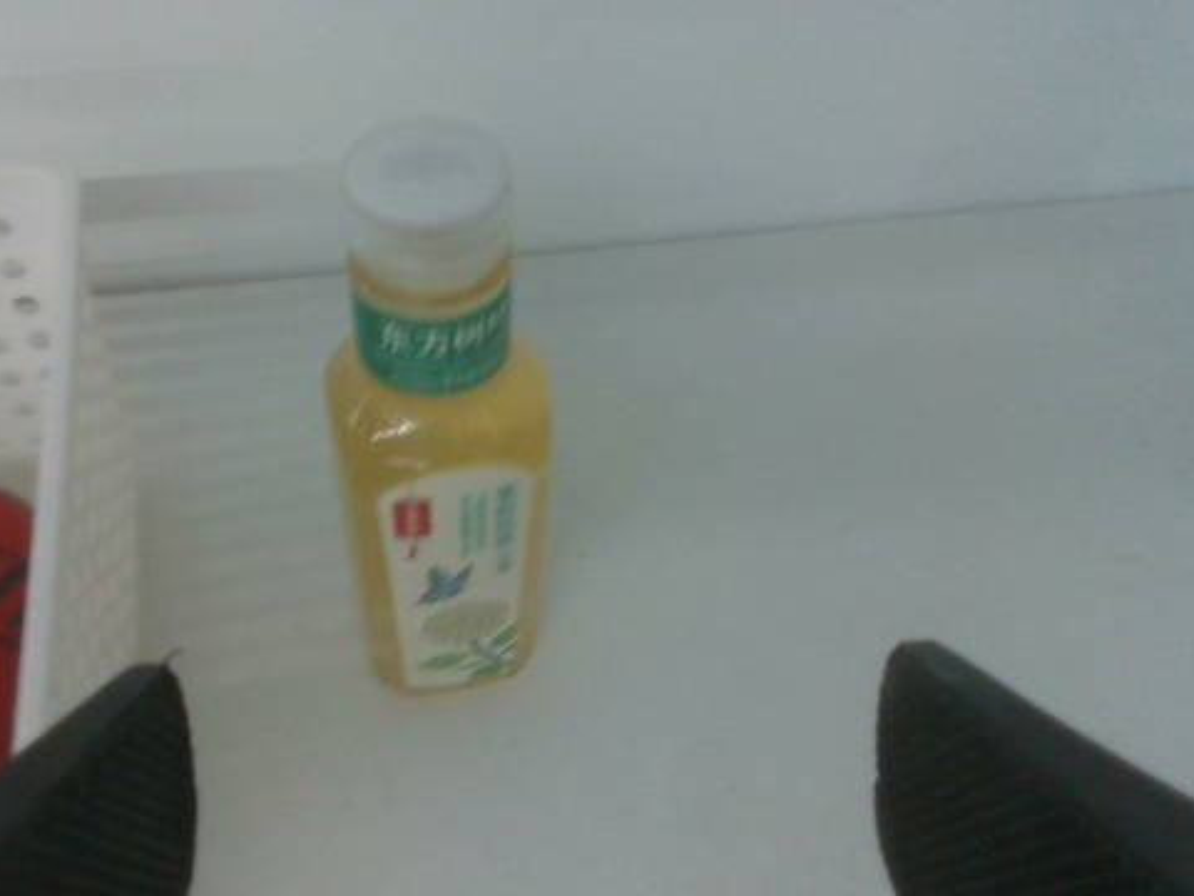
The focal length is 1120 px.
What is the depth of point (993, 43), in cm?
49.9
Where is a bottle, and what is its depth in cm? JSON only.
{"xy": [439, 406], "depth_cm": 28.9}
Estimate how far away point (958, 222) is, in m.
0.573
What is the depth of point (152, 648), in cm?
41.0
